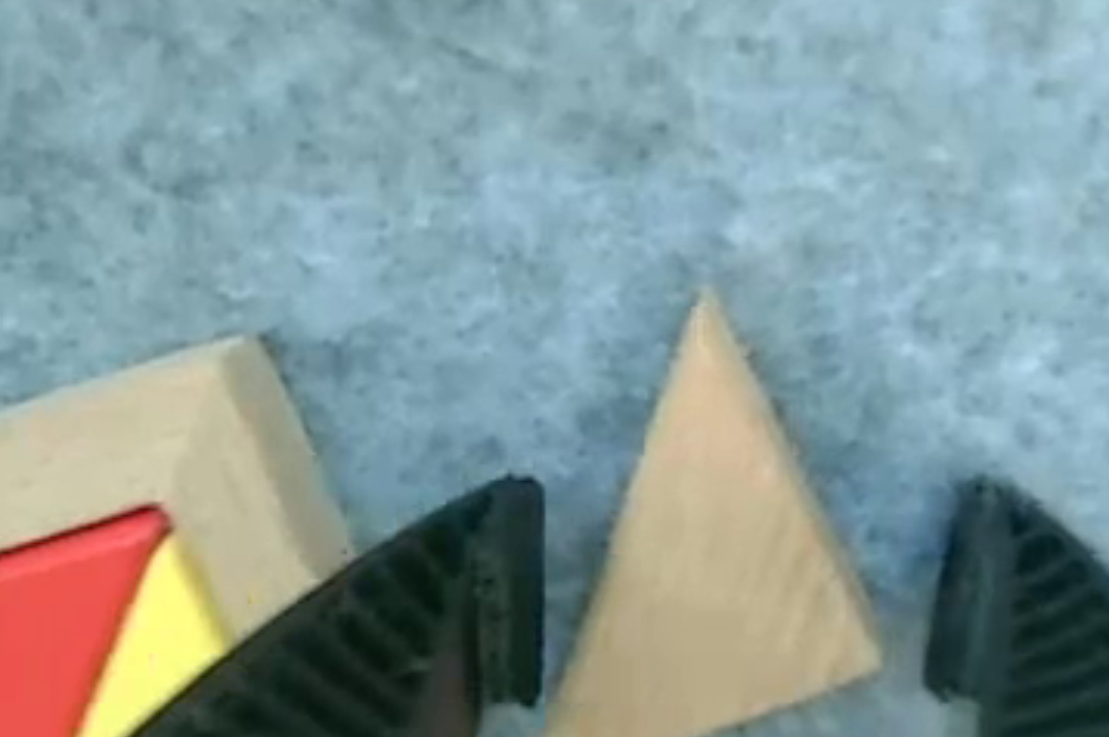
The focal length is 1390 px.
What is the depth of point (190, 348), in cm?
12.1
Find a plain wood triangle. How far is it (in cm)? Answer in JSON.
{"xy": [704, 552], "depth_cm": 11.3}
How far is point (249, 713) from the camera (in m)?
0.092
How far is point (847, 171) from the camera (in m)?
0.111
